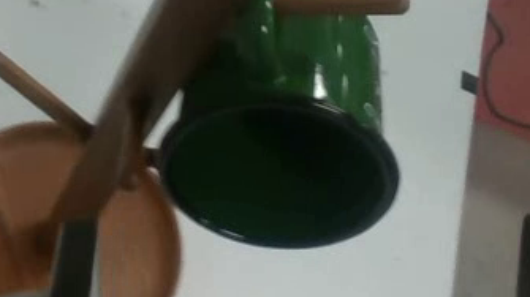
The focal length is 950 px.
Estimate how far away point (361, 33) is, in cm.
37.9
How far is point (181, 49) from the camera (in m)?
0.357
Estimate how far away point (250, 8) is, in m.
0.335
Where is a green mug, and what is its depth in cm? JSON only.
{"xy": [277, 160], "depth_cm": 40.5}
